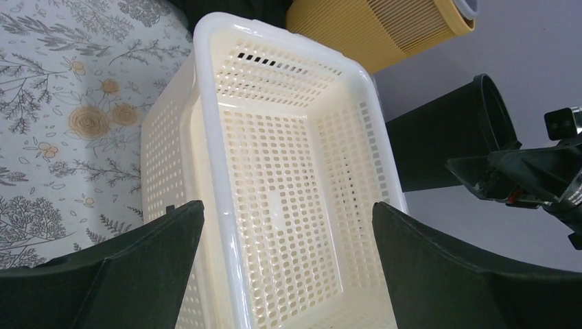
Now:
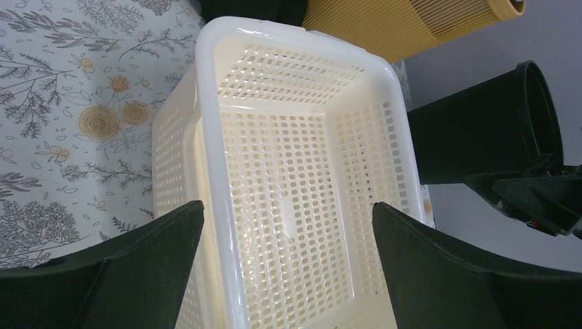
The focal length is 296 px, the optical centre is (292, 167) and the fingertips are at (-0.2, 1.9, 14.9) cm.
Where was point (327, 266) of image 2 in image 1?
[315, 260]
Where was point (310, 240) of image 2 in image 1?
[298, 234]
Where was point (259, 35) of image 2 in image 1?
[249, 32]
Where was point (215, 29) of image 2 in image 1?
[211, 22]
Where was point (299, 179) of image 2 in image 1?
[285, 175]
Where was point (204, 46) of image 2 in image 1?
[202, 36]
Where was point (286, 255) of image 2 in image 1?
[275, 247]
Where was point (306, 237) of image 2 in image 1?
[294, 231]
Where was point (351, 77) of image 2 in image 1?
[329, 79]
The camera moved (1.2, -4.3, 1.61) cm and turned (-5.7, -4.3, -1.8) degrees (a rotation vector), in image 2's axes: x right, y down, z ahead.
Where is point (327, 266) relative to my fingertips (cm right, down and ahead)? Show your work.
Match in image 1: (315, 260)
Lens distortion: small
Without the rotation = (315, 260) rotated by (5.7, 4.3, 1.8) degrees = (334, 230)
Parallax in y = 230 − 266 = -36 px
Pixels from centre = 230 − 167 = 63 px
Depth = (focal length × move down − pixels from centre × move ahead) ÷ parallax = (296 × (-4.3) − 63 × 1.61) ÷ (-36) = (-1272.8 − 101.43) ÷ (-36) = -1374.23 ÷ (-36) = 38.2 cm
Right of the camera = (x − centre x) × depth ÷ focal length = (327 − 292) × 38.2 ÷ 296 = 4.5 cm
Down from the camera = (y − centre y) × depth ÷ focal length = (266 − 167) × 38.2 ÷ 296 = 12.8 cm
From the fingertips = (right, down, depth) − fingertips = (4.5, 12.8, 38.2) − (-0.2, 1.9, 14.9) = (4.7, 10.9, 23.3) cm
Between the fingers? no
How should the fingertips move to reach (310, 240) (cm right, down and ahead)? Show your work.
Match in image 1: (298, 234)
Lens distortion: small
Without the rotation = (298, 234) rotated by (5.7, 4.3, 1.8) degrees = (318, 204)
Parallax in y = 204 − 240 = -36 px
Pixels from centre = 204 − 167 = 37 px
Depth = (focal length × move down − pixels from centre × move ahead) ÷ parallax = (296 × (-4.3) − 37 × 1.61) ÷ (-36) = (-1272.8 − 59.57) ÷ (-36) = -1332.37 ÷ (-36) = 37.0 cm
Right of the camera = (x − centre x) × depth ÷ focal length = (310 − 292) × 37.0 ÷ 296 = 2.2 cm
Down from the camera = (y − centre y) × depth ÷ focal length = (240 − 167) × 37.0 ÷ 296 = 9.1 cm
From the fingertips = (right, down, depth) − fingertips = (2.2, 9.1, 37.0) − (-0.2, 1.9, 14.9) = (2.4, 7.2, 22.1) cm
Between the fingers? no
